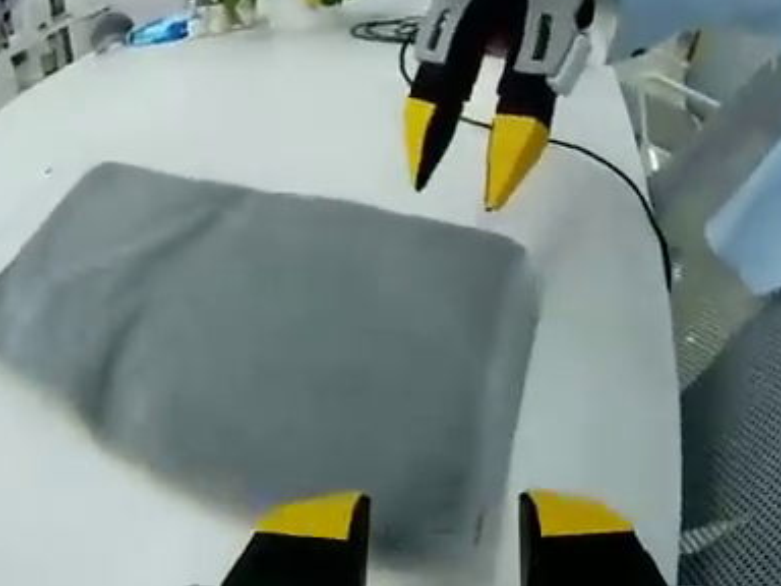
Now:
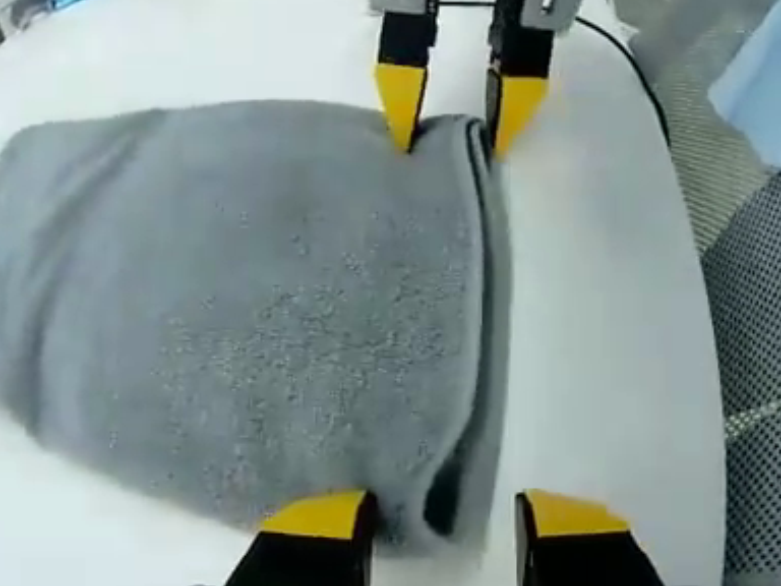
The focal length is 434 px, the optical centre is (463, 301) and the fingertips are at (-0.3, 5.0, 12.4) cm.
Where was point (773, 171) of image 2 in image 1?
[756, 301]
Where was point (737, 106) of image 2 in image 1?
[733, 237]
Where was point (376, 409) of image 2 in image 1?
[400, 441]
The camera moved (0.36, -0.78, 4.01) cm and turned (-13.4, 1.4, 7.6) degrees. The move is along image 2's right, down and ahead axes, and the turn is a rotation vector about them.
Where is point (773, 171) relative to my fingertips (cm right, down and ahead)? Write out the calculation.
Same point in image 1: (756, 301)
Lens distortion: too large to triangulate
Depth ~ 18.6 cm
Right of the camera ~ 17.2 cm
Down from the camera ~ -7.2 cm
Offset = (right, down, depth) - fingertips = (17.2, -7.2, 18.6) - (-0.3, 5.0, 12.4) = (17.5, -12.2, 6.2) cm
Between the fingers? no
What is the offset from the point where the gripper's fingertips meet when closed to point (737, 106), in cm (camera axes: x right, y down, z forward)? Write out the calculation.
Same point in image 1: (733, 237)
Lens distortion: too large to triangulate
Depth ~ 19.0 cm
Right of the camera ~ 15.4 cm
Down from the camera ~ -11.0 cm
Offset = (right, down, depth) - fingertips = (15.4, -11.0, 19.0) - (-0.3, 5.0, 12.4) = (15.7, -16.0, 6.6) cm
Between the fingers? no
